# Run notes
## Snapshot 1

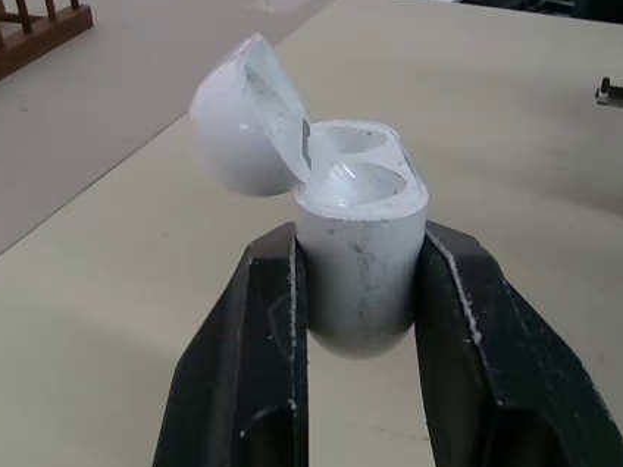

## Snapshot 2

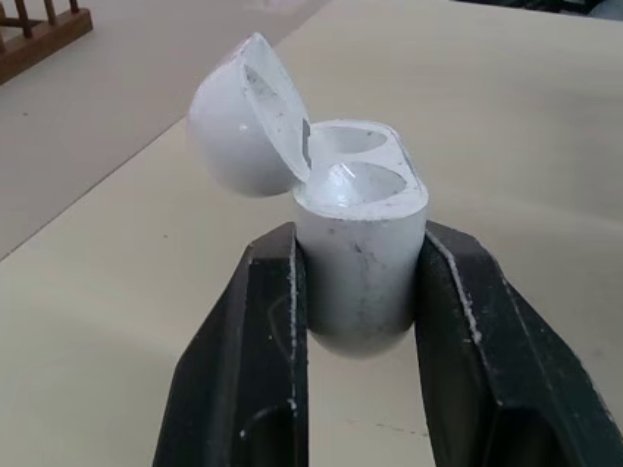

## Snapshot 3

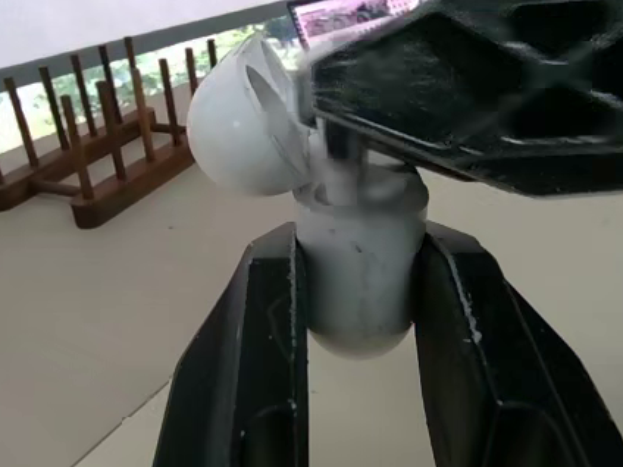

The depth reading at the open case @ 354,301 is 8.4 cm.
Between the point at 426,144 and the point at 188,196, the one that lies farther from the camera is the point at 188,196.
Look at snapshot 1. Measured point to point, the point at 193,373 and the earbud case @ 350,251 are 2.7 cm apart.
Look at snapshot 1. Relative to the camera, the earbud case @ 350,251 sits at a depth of 8.1 cm.
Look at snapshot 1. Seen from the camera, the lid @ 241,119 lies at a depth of 7.9 cm.
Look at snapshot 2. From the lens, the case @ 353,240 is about 8.0 cm away.
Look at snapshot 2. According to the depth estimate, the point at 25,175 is 34.1 cm from the camera.
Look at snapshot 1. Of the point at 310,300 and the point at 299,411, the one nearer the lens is the point at 299,411.
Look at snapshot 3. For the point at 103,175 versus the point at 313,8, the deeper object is the point at 313,8.
